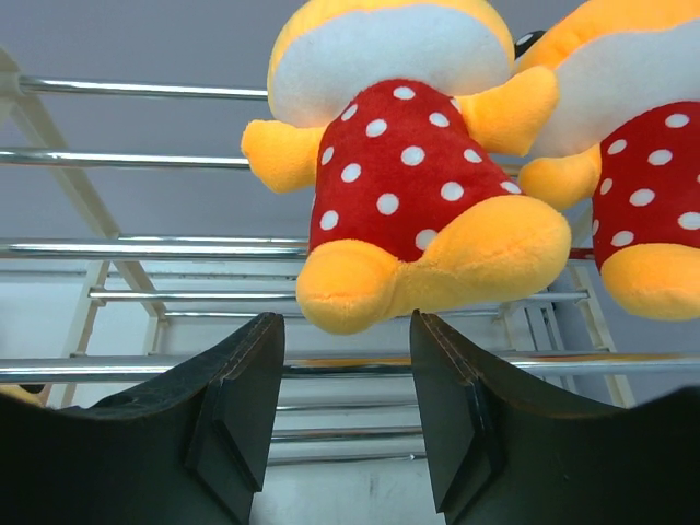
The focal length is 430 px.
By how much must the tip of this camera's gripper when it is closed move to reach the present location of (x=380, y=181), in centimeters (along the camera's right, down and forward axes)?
(1.5, -4.8, 0.8)

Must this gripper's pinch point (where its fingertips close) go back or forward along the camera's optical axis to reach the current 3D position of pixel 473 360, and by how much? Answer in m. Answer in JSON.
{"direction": "back", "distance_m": 0.055}

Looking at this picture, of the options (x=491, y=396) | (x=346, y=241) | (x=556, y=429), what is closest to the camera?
(x=556, y=429)

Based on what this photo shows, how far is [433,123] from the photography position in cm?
16.4

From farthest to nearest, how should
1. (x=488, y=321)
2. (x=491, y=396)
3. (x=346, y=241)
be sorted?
1. (x=488, y=321)
2. (x=346, y=241)
3. (x=491, y=396)

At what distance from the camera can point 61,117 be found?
1.237ft

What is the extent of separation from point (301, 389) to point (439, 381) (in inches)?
17.32

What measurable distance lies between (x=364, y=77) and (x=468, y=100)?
4.4 centimetres

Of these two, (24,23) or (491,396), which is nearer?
(491,396)

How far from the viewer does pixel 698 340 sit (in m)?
0.42

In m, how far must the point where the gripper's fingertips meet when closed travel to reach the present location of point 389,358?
0.05

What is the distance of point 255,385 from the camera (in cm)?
11.1

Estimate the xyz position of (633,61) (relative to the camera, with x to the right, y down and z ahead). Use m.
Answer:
(0.128, -0.089, 0.190)

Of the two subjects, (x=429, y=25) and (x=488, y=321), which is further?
(x=488, y=321)

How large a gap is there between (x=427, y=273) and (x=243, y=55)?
26.7 centimetres

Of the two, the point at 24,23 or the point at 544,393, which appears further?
the point at 24,23

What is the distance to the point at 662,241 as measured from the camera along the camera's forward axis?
172mm

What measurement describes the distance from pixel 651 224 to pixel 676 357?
70 mm

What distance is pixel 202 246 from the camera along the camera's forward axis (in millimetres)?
213

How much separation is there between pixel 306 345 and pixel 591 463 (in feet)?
1.70

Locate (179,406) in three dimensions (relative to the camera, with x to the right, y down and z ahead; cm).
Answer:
(-2.6, 2.3, 6.7)

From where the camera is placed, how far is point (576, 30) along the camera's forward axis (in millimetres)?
202

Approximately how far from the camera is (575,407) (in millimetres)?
65

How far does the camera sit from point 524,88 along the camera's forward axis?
0.549ft

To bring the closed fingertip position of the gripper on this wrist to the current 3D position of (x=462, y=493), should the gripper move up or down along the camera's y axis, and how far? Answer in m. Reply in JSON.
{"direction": "down", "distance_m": 0.027}

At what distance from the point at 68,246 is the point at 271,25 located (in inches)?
8.29

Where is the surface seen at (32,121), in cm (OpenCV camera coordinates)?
(-19.8, -8.7, 26.7)
